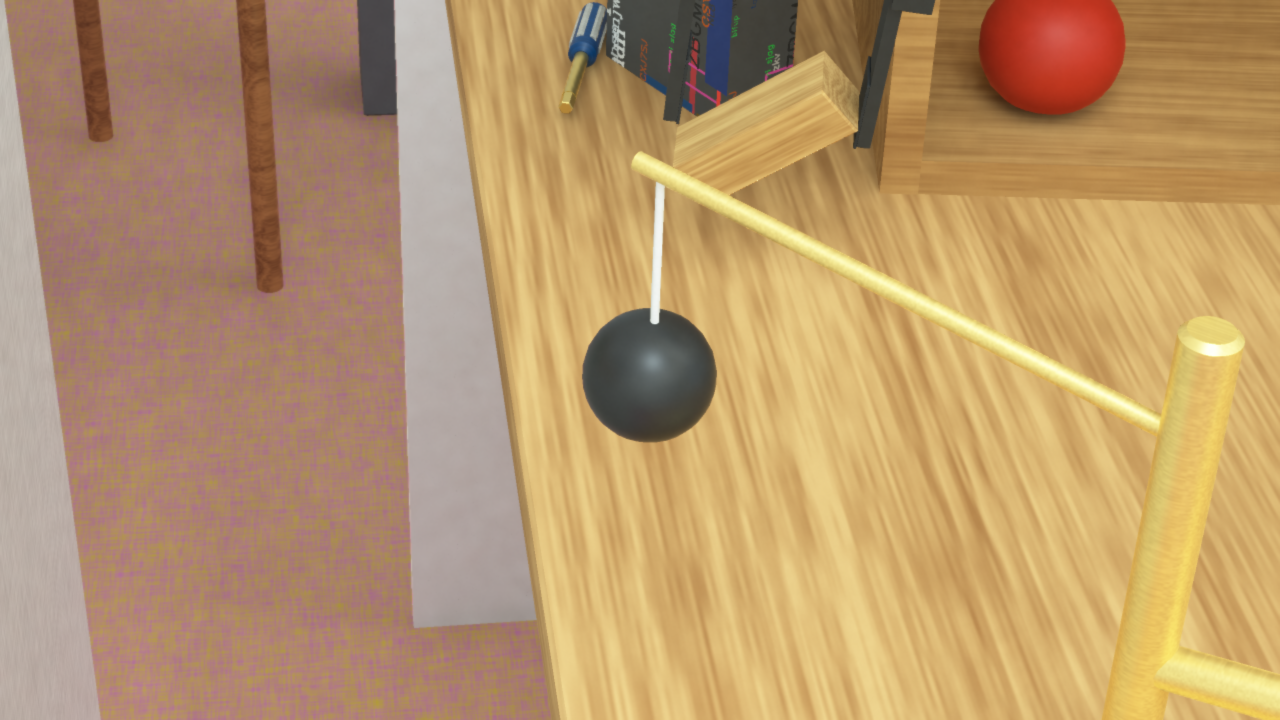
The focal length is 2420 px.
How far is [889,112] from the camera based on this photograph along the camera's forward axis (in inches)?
41.83

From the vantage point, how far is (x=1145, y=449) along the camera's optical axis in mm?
938

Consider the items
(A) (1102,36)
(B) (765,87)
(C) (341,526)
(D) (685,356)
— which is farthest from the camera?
(C) (341,526)

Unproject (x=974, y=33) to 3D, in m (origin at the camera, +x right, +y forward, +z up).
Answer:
(0.163, 1.178, 0.159)

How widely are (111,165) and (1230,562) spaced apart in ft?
6.731

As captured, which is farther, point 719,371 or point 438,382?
point 438,382

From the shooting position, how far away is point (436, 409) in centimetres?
198.9

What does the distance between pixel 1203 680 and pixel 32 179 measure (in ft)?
7.373

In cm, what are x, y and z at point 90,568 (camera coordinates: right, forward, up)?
(-49.5, 217.5, -18.8)

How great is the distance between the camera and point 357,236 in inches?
103.86

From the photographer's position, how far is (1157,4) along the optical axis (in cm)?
121.0

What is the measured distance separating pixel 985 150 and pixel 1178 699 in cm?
33.8

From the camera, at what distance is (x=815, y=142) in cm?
95.5

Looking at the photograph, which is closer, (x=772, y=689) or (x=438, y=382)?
(x=772, y=689)

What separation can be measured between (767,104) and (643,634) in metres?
0.232

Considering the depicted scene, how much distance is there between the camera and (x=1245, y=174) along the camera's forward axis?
1.080m

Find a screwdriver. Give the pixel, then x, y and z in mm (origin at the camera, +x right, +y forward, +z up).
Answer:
[583, 49], at (-27, 1163, 150)

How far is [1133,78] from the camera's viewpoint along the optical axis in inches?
45.12
